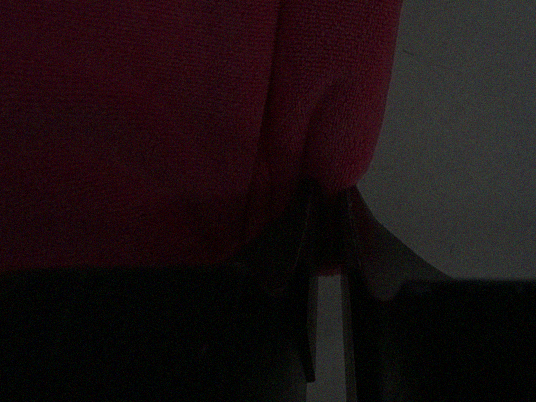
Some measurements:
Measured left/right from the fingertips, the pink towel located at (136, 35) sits 0.05 m left.
